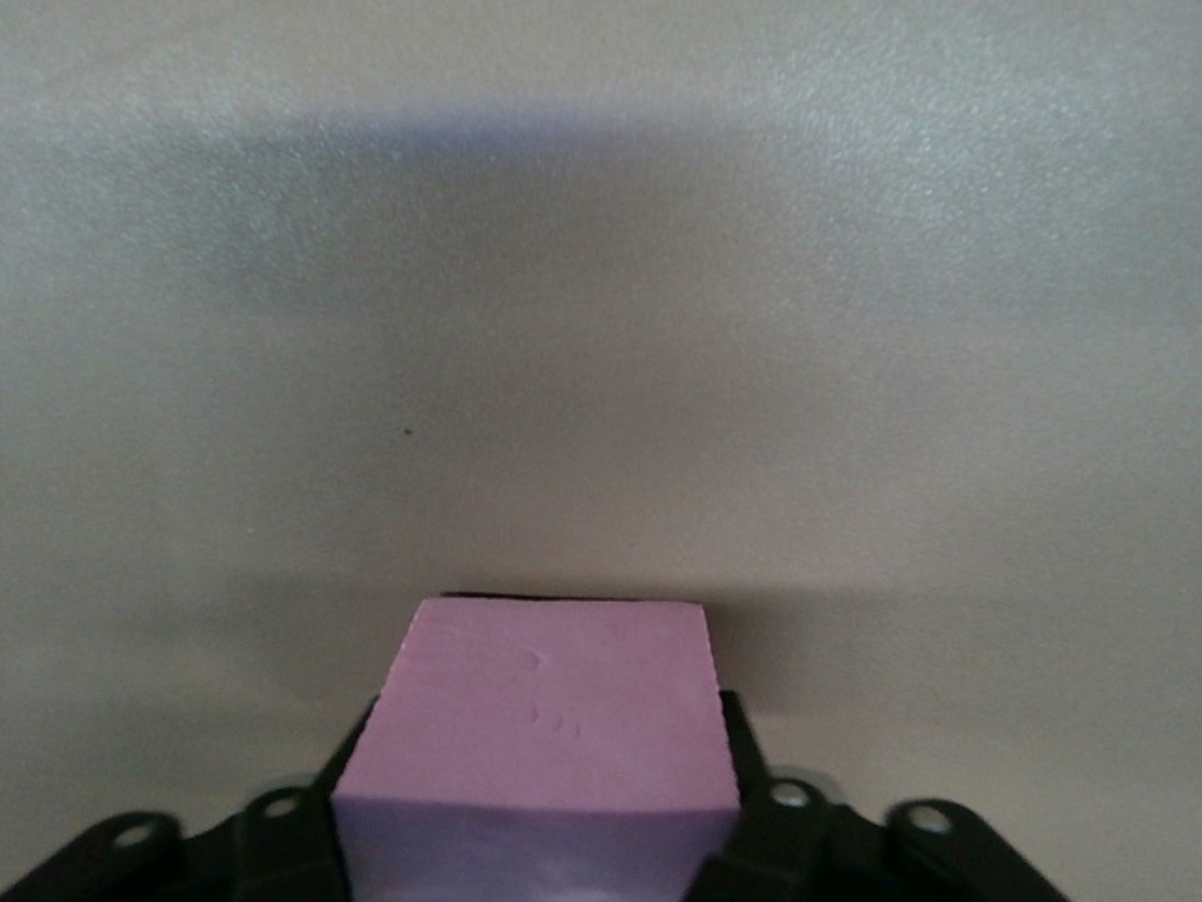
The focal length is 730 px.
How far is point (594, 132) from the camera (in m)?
0.131
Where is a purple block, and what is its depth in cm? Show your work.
Pixel: (539, 760)
Edges: (355, 749), (727, 749)
Apparent size = 727 - 355 = 372 px
Actual size ≈ 6.1 cm
Depth = focal length * actual size / apparent size = 730 * 6.1 / 372 = 12.0 cm
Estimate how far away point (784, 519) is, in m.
0.152
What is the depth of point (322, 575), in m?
0.167
